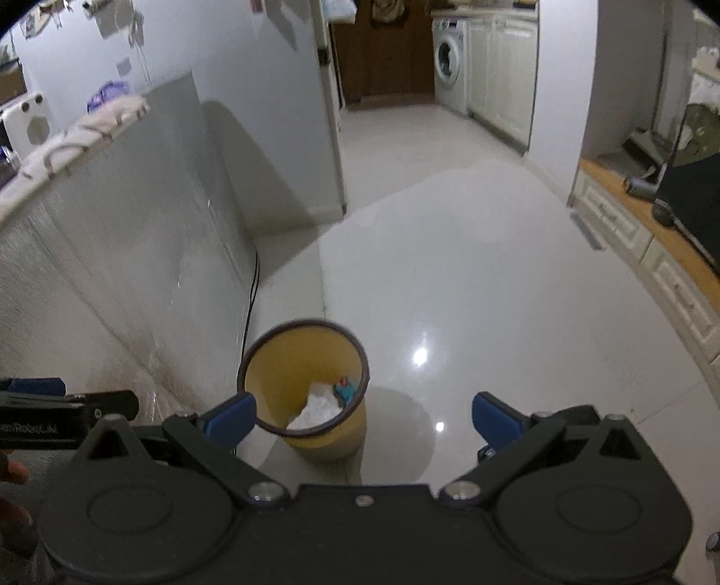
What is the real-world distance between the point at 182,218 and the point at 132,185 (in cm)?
20.1

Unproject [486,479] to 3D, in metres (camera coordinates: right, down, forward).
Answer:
(0.025, 0.034, 0.060)

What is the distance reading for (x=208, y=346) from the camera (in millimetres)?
720

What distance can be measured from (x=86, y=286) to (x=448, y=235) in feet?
3.850

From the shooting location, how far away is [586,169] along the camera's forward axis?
1.131 meters

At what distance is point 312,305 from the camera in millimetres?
1069

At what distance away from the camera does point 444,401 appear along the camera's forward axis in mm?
813

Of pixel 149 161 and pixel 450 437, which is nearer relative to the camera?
pixel 149 161

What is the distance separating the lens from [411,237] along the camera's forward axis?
1.254 meters

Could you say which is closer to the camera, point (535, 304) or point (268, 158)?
point (535, 304)

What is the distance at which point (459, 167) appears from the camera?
1630 millimetres

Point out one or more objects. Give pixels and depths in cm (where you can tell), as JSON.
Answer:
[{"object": "black cable", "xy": [253, 289]}, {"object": "white paper", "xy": [317, 410], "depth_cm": 67.4}]

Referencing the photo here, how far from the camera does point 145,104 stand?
440 millimetres

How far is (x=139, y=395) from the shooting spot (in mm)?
430

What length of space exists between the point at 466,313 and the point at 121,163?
3.143ft

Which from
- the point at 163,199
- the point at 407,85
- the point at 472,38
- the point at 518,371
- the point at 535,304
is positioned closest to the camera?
the point at 163,199

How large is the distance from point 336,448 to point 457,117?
2522 mm

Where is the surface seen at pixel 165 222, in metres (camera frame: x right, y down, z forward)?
(-0.414, -0.184, 0.579)
